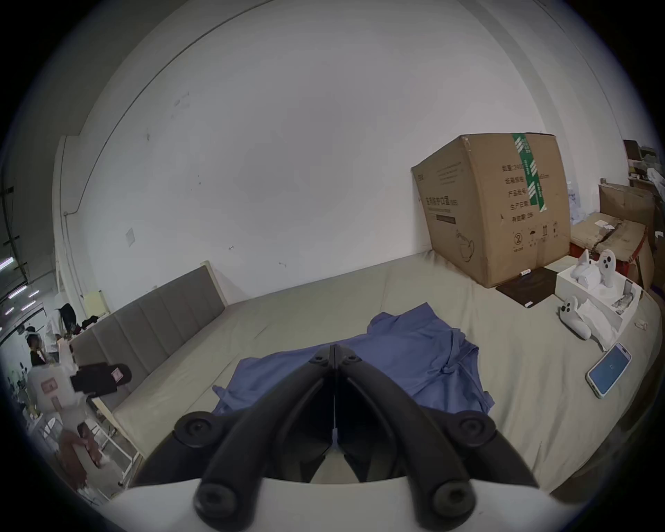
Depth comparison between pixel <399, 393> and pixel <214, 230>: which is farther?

pixel <214, 230>

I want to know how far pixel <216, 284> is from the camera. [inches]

52.0 inches

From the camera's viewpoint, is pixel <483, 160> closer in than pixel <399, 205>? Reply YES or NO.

YES

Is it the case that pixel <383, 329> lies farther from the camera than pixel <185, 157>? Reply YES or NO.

NO

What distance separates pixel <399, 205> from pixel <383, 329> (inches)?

31.0 inches

